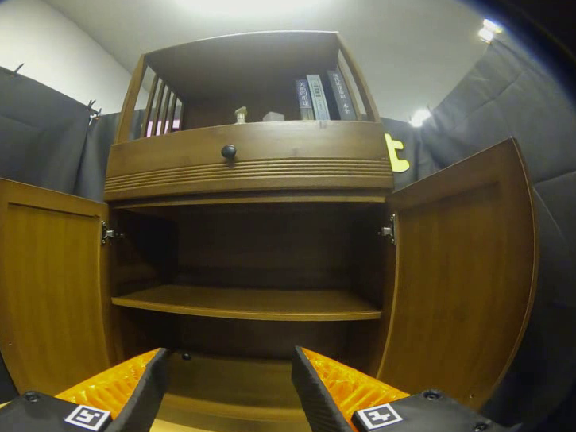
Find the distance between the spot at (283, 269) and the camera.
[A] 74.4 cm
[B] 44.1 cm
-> A
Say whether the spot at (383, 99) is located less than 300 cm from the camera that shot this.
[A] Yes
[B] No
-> A
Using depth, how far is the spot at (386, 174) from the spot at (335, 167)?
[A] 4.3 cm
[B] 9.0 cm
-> B
